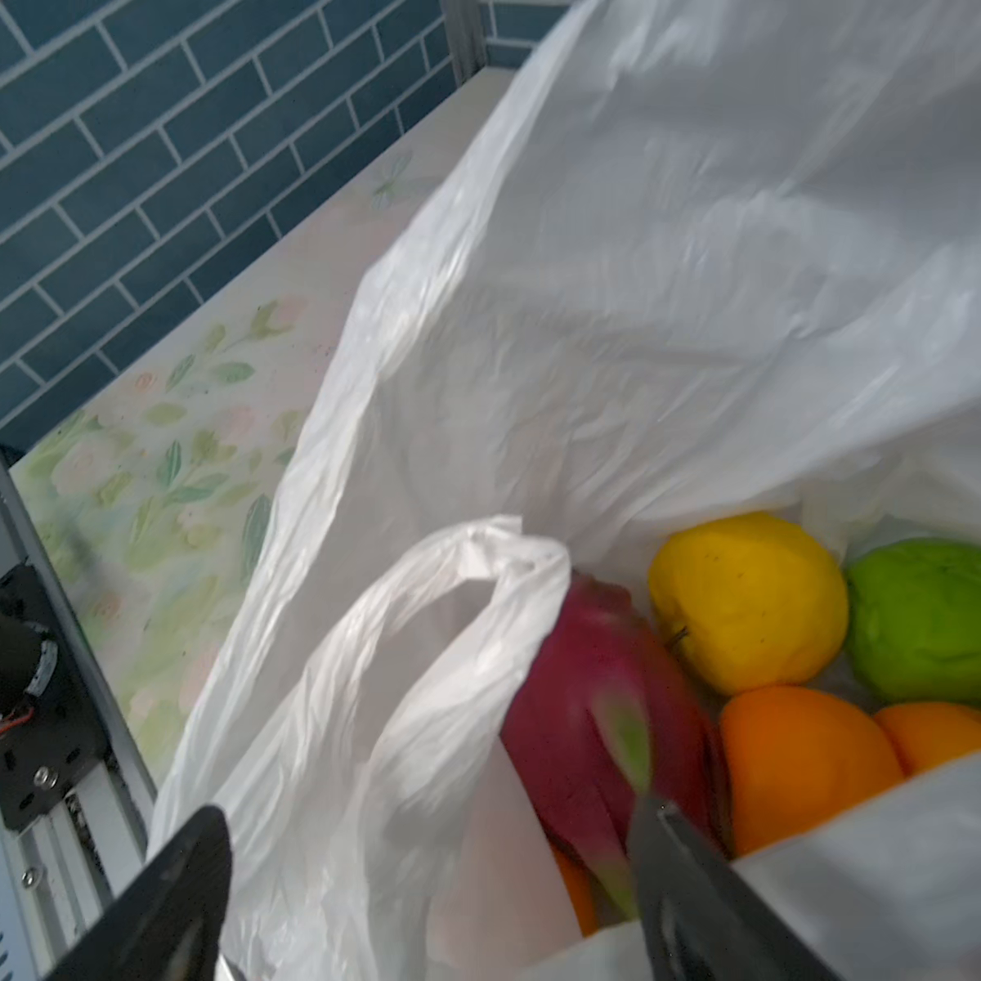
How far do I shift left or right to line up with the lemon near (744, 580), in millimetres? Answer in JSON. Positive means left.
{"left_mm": -133}
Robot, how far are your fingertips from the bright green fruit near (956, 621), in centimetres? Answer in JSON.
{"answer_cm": 22.7}
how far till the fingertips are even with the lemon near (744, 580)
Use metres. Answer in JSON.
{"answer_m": 0.125}
